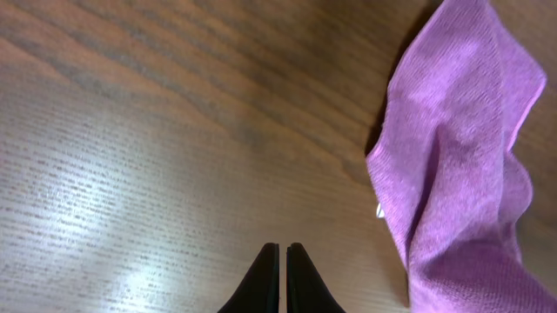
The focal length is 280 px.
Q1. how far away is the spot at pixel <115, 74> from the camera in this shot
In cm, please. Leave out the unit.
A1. 15.0

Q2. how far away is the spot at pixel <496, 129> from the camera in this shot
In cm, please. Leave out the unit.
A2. 20.2

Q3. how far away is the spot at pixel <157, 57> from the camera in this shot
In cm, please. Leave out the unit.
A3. 15.4

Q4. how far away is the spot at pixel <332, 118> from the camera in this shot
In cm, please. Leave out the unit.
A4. 18.8

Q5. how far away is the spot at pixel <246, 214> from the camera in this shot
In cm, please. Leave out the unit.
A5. 18.7

